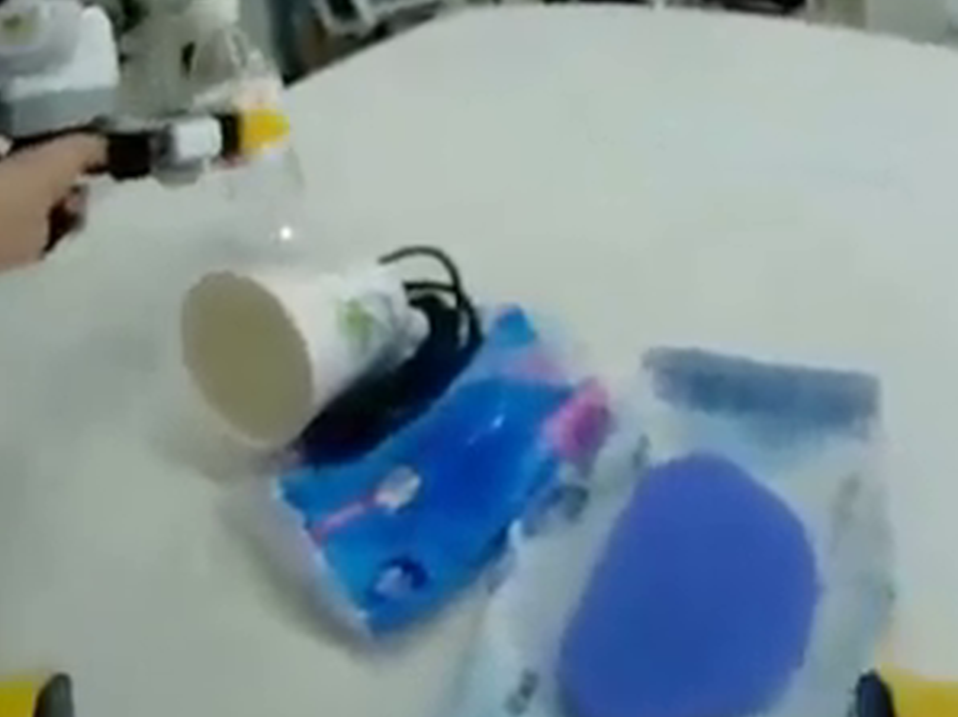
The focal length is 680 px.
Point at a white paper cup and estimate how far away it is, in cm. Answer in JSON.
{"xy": [284, 335], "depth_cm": 24.2}
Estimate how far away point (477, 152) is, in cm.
52.9
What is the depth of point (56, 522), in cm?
27.9
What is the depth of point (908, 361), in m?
0.275
